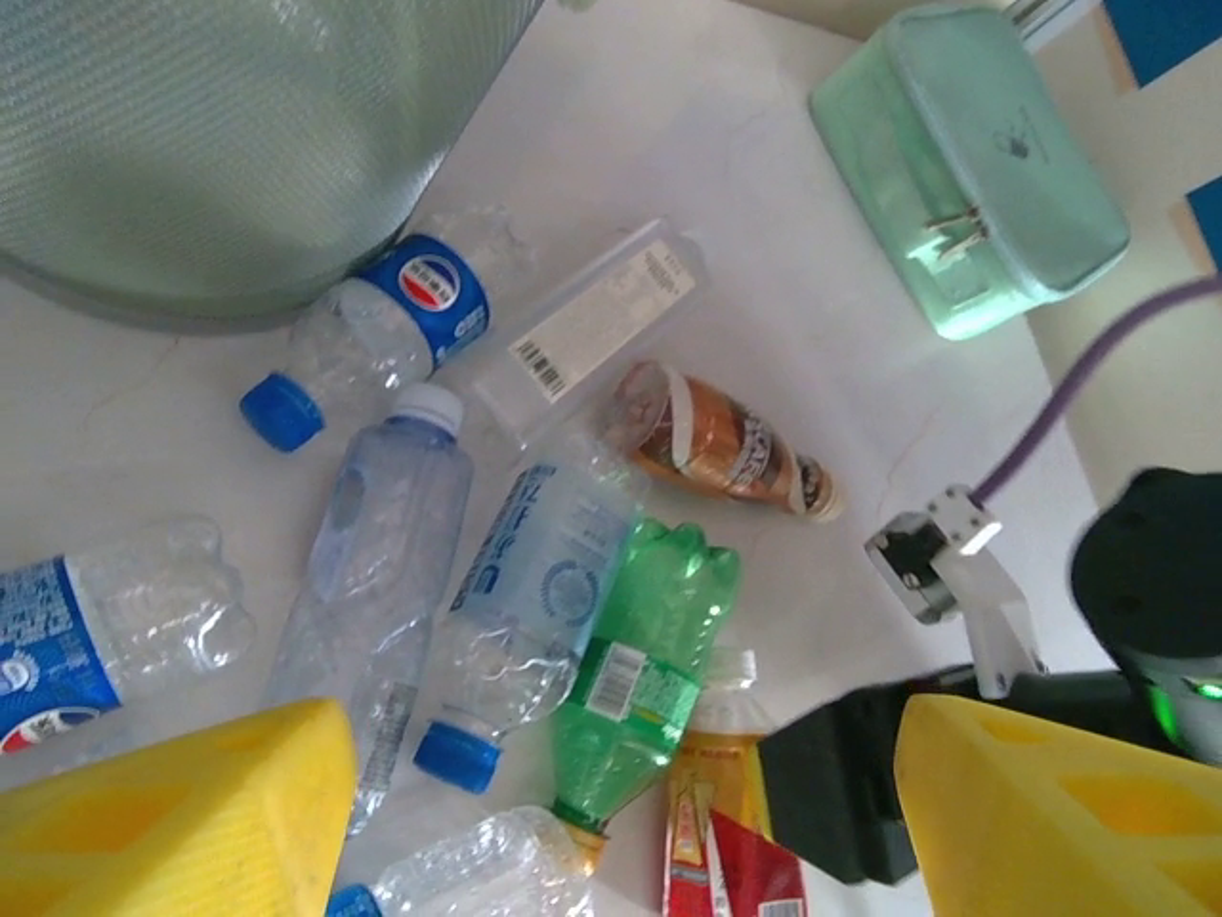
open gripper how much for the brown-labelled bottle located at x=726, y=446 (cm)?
Around 5.0 cm, I'd say.
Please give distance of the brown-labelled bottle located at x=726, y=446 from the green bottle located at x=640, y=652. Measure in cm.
It's about 11.9 cm.
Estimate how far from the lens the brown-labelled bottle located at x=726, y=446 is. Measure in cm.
About 39.0 cm.
